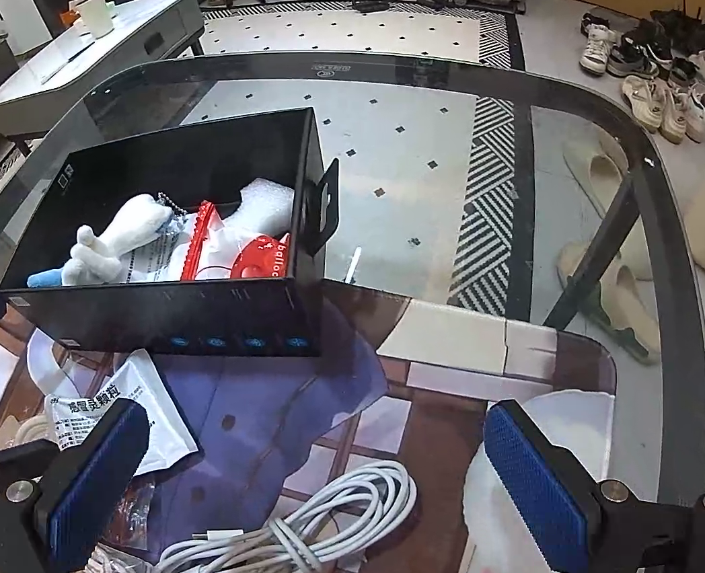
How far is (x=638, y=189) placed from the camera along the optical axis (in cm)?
29.3

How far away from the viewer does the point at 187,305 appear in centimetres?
17.1

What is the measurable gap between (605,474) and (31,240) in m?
0.348

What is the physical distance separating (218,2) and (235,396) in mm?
2334

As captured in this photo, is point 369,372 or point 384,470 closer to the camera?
point 384,470

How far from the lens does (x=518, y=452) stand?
9.0cm

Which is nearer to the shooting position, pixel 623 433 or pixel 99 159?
pixel 623 433

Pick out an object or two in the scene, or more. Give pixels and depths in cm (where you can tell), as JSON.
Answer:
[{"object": "printed mat", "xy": [365, 430], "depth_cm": 19.2}, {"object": "white plush toy", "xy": [116, 241], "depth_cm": 21.6}, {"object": "white printed sachet", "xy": [165, 419], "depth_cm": 18.8}, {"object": "glass table", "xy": [432, 147]}, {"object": "black open box", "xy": [163, 319], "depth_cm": 18.2}]

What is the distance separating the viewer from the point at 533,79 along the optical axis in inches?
14.21

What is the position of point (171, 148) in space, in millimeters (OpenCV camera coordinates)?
(-113, -88, 233)

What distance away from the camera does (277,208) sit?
0.240m

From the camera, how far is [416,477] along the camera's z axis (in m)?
0.177

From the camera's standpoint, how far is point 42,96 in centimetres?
73.1

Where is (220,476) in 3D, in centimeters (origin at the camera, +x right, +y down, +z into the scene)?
(-6.4, 9.5, 18.2)

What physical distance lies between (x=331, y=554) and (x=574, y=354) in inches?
6.29

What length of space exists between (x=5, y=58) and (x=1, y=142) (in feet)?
1.307

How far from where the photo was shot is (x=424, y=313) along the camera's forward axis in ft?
0.735

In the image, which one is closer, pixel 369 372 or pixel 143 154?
pixel 369 372
